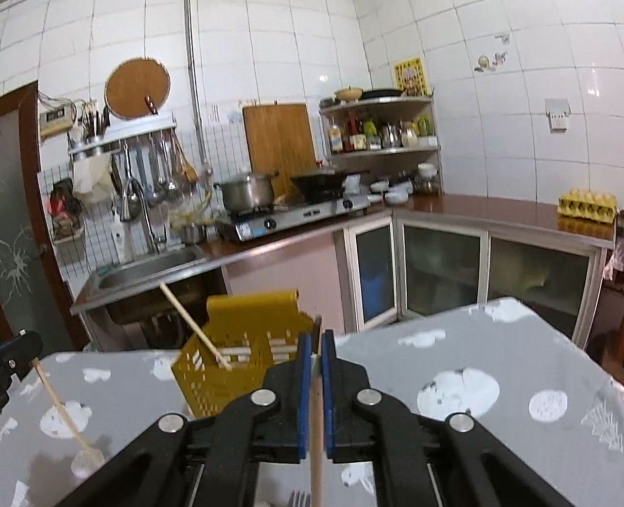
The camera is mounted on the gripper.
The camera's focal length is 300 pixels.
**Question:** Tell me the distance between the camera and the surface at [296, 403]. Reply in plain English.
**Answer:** 8 cm from the camera.

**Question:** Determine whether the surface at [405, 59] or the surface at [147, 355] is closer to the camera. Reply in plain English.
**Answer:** The surface at [147, 355] is in front.

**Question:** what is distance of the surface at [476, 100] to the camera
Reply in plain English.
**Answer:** The camera is 142 cm from the surface at [476, 100].

